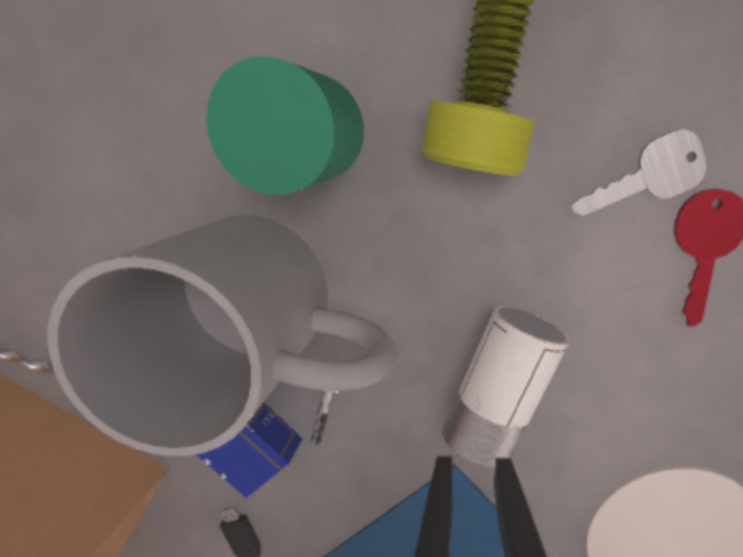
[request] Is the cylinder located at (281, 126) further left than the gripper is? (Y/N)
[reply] Y.
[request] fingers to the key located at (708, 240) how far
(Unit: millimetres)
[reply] 143 mm.
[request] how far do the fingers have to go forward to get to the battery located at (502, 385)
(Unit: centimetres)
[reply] 6.6 cm more.
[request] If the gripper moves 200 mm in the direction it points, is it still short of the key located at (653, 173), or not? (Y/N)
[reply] N.
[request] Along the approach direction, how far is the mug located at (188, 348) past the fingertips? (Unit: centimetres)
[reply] Looks like 8.1 cm.
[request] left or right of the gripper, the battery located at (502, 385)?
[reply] Right, that's it.
